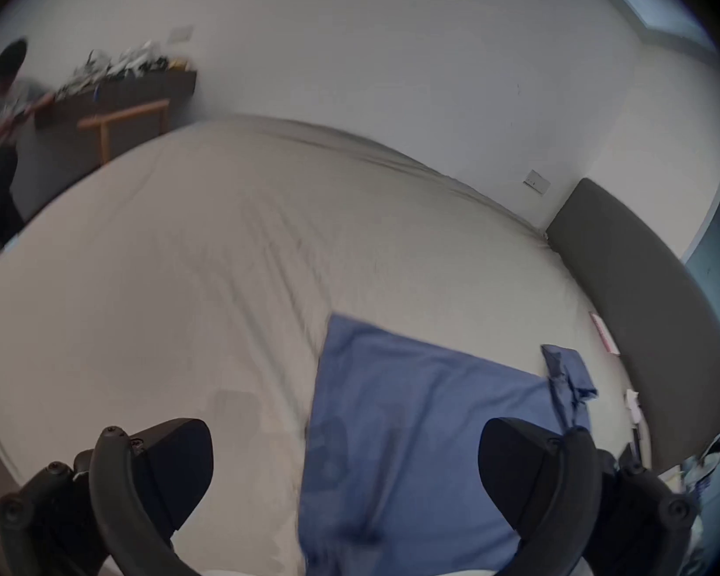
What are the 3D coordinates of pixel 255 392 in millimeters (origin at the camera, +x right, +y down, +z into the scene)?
(-108, 108, 227)

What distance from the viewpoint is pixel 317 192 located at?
0.581 m

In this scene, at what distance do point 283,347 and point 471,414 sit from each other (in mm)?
264

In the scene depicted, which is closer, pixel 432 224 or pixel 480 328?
pixel 480 328

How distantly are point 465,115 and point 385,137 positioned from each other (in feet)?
1.399

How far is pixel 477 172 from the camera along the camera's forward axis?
3.823 feet

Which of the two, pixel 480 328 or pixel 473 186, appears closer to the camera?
pixel 480 328

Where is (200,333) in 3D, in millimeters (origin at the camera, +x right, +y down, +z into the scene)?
(-185, 52, 247)

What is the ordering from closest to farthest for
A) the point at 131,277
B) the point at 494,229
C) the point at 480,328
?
the point at 131,277 → the point at 480,328 → the point at 494,229

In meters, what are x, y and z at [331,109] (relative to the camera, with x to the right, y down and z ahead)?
(-0.127, -0.876, 1.012)

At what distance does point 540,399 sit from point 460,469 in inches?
9.20

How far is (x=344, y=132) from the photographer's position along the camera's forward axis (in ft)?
3.592

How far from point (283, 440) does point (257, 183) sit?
21.34 inches

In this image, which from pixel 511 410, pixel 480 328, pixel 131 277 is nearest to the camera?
pixel 131 277

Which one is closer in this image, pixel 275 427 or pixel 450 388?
pixel 275 427

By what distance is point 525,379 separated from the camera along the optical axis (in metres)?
0.367

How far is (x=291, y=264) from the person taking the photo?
0.376 metres

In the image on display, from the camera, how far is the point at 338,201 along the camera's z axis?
22.72 inches

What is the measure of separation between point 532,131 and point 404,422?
1494mm

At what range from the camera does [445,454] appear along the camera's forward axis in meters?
0.240

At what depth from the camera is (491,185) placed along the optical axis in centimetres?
120.3

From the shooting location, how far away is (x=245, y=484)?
16.0 cm

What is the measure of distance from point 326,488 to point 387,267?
1.181 feet
